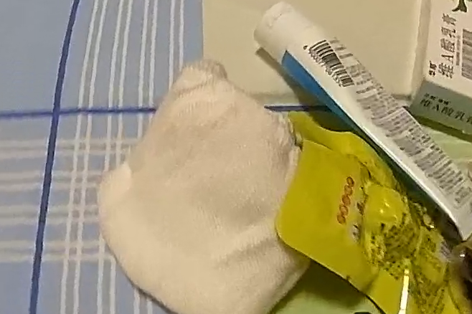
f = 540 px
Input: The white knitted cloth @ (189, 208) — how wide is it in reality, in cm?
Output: 7.9 cm.
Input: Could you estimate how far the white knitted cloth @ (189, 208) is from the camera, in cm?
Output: 18.9 cm.
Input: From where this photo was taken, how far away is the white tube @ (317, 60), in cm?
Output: 23.2 cm.
